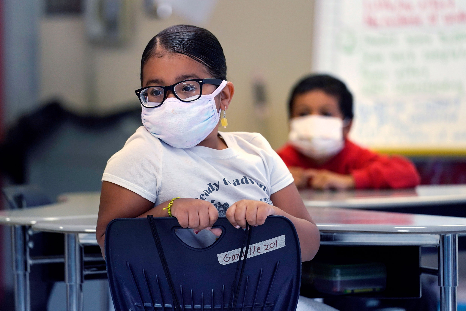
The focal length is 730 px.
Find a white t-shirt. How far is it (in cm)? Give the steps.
Location: (200, 169)
Edges: (106, 167), (291, 174)
Apparent size = sqrt((291 - 106)^2 + (174 - 167)^2) = 185 px
True size ≈ 27.4 cm
Depth = focal length * true size / apparent size = 730 * 27.4 / 185 = 108.1 cm
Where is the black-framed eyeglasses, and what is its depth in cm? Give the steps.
Location: (176, 89)
Edges: (137, 97), (222, 80)
Apparent size = sqrt((222 - 137)^2 + (97 - 80)^2) = 87 px
True size ≈ 12.6 cm
Depth = focal length * true size / apparent size = 730 * 12.6 / 87 = 105.7 cm
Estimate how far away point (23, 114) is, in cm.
265.7
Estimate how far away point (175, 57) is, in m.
1.052
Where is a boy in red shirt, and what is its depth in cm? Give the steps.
Location: (332, 144)
Edges: (290, 98), (395, 188)
Apparent size = sqrt((395 - 290)^2 + (188 - 98)^2) = 138 px
True size ≈ 38.2 cm
Depth = focal length * true size / apparent size = 730 * 38.2 / 138 = 202.1 cm
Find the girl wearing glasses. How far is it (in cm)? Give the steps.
Location: (197, 149)
Edges: (143, 52), (303, 259)
Apparent size = sqrt((303 - 143)^2 + (259 - 52)^2) = 262 px
True size ≈ 38.4 cm
Depth = focal length * true size / apparent size = 730 * 38.4 / 262 = 107.0 cm
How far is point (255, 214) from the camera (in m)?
0.946
